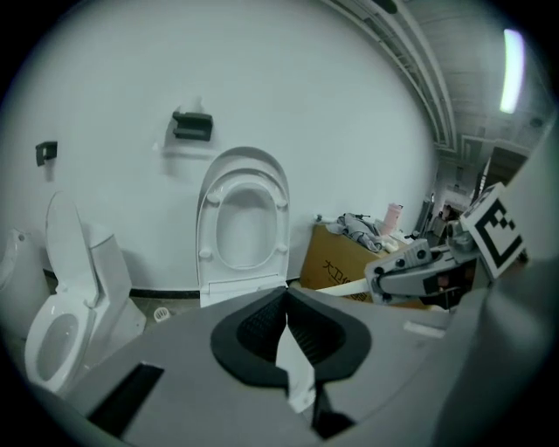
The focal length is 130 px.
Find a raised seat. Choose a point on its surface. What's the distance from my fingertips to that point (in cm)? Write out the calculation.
Where the fingertips would meet: pixel (289, 283), depth ≈ 11.0 cm
Raised seat: pixel (244, 222), depth ≈ 53.1 cm
Forward = object depth − fingertip depth = 53.1 − 11.0 = 42.1 cm
Right of the fingertips ≈ -15.5 cm
Down from the fingertips ≈ -5.8 cm
Total distance = √(forward² + right² + down²) = √(42.1² + (-15.5)² + (-5.8)²) = 45.2 cm
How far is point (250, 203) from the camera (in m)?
0.526
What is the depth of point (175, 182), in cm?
54.3
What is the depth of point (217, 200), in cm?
39.9
